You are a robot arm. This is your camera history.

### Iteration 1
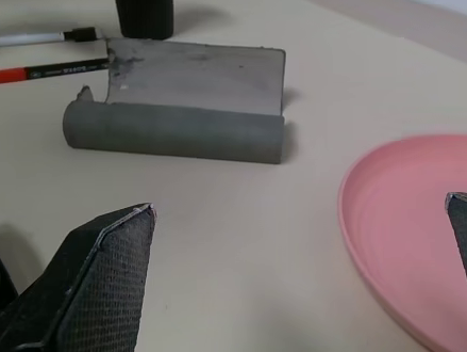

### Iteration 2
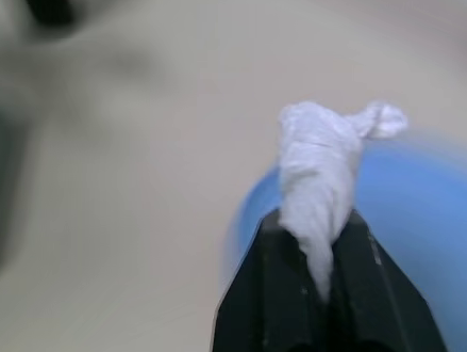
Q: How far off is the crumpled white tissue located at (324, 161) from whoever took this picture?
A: Around 7.9 cm.
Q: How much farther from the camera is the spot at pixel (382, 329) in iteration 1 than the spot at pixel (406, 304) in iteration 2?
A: 12.8 cm.
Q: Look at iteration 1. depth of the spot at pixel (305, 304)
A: Around 20.1 cm.
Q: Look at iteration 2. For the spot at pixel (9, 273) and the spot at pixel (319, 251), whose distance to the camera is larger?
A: The spot at pixel (9, 273).
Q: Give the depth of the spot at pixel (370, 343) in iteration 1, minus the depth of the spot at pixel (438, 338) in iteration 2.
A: 12.5 cm.
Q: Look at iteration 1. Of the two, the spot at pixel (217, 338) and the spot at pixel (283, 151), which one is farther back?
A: The spot at pixel (283, 151).
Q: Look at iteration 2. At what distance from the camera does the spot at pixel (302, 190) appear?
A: Around 7.5 cm.
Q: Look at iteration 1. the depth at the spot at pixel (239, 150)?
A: Around 29.3 cm.
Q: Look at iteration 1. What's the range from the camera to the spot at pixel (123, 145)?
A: Around 29.9 cm.
